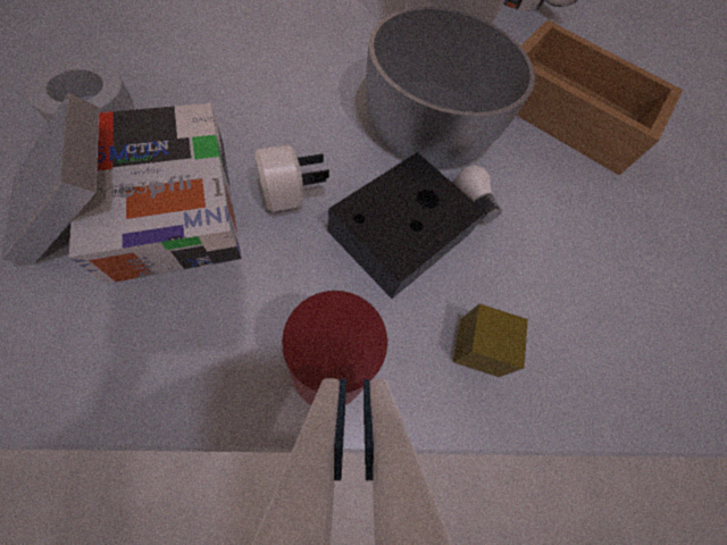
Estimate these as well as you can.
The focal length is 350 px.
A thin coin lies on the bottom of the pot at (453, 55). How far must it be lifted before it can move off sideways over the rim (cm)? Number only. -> 5
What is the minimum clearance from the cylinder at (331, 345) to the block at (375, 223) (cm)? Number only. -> 4
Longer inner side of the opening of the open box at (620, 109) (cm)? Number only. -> 11
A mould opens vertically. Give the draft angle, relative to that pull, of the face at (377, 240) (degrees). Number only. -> 90
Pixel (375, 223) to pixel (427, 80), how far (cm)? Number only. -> 17
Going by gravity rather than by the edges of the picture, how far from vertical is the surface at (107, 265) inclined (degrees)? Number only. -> 0
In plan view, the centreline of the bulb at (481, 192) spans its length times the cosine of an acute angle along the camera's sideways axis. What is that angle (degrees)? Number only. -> 70
